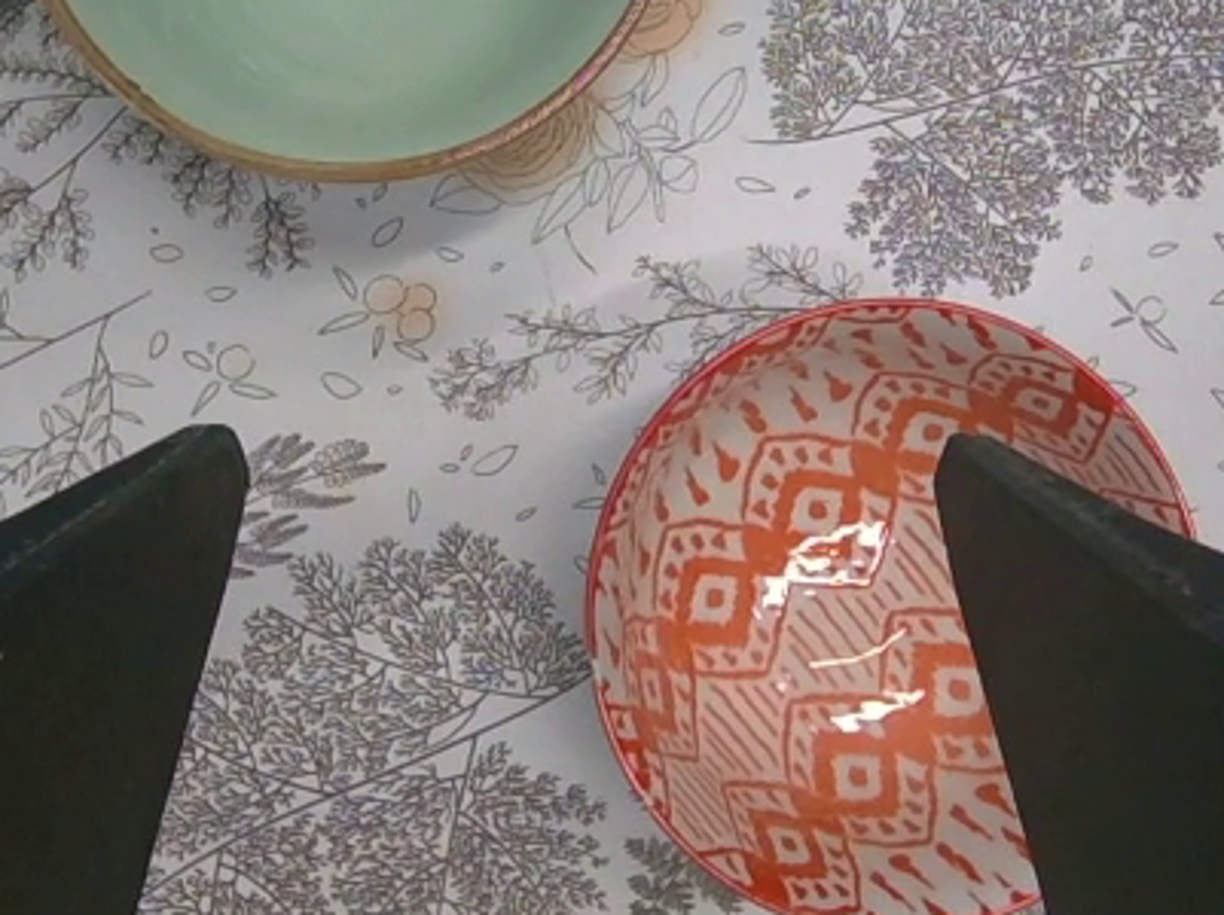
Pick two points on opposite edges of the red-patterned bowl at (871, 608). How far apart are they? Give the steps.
Physical size: about 11.6 cm
Edge pixels: (740, 895), (984, 313)
Size in the image = sqrt((984 - 740)^2 + (895 - 313)^2) = 631 px
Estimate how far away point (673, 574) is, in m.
0.256
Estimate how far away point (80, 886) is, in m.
0.106
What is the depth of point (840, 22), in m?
0.283
